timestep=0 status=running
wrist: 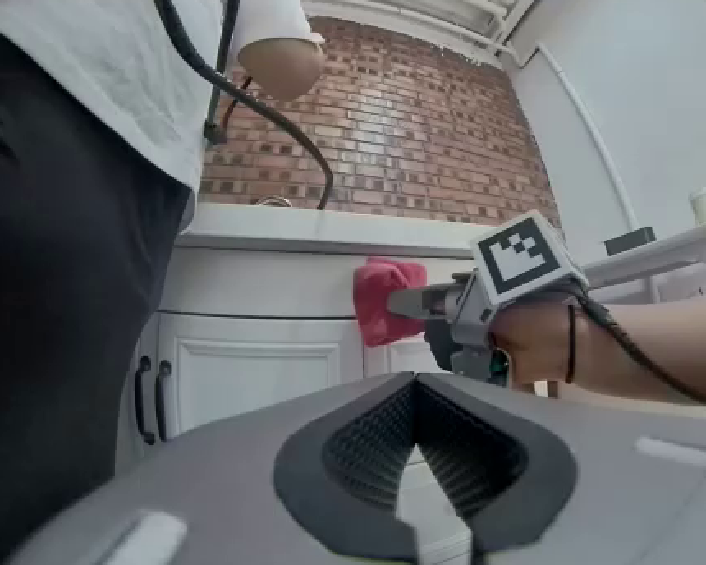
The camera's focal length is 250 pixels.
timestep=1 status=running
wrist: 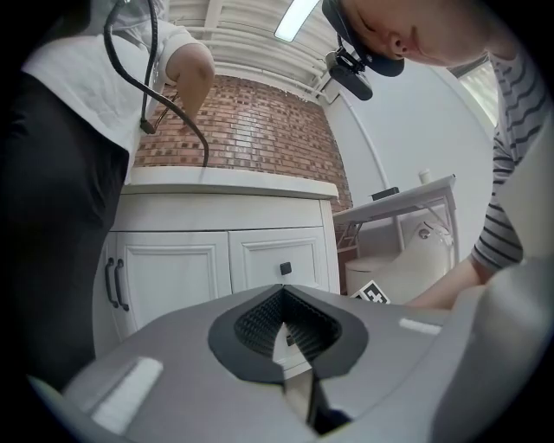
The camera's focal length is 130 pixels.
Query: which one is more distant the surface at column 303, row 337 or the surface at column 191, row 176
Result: the surface at column 191, row 176
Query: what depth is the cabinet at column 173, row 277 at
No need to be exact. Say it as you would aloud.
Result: twenty-four centimetres
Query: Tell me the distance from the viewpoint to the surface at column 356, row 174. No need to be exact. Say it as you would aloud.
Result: one hundred nineteen centimetres
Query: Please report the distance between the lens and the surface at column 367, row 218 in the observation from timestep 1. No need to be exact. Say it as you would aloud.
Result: seventy-seven centimetres
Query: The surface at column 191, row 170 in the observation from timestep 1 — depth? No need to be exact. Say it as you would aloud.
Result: twenty-six centimetres
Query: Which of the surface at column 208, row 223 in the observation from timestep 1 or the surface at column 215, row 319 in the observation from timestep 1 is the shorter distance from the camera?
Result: the surface at column 215, row 319 in the observation from timestep 1
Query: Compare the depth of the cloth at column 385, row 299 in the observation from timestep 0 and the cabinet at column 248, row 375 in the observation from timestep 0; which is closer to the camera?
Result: the cloth
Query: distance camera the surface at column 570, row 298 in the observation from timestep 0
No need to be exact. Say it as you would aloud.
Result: fifteen centimetres
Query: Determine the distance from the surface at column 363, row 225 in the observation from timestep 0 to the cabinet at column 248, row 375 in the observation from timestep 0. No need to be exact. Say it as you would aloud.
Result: twenty-six centimetres
